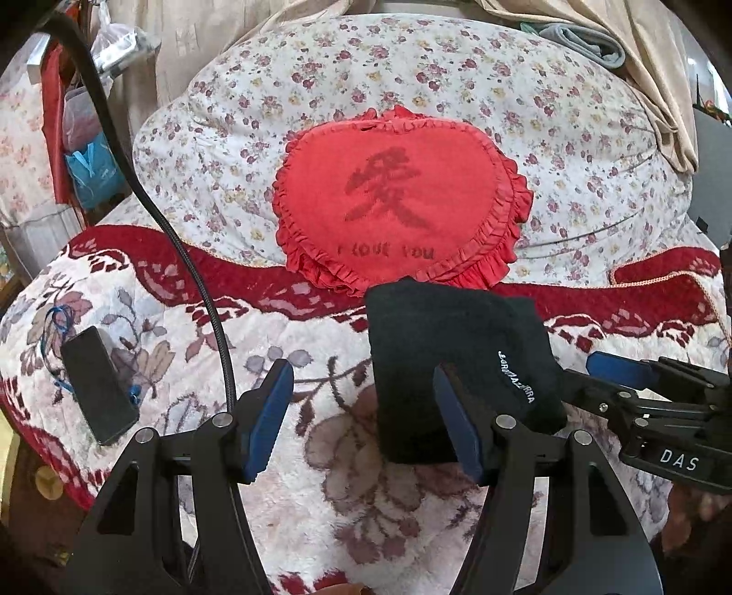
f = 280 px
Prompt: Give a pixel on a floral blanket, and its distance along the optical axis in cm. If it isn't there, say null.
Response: column 348, row 494, 19.0 centimeters

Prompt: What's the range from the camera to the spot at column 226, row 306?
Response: 39.0 centimeters

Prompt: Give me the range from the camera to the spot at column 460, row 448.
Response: 7.8 centimeters

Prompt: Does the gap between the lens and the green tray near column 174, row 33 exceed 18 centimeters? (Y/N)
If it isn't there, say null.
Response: null

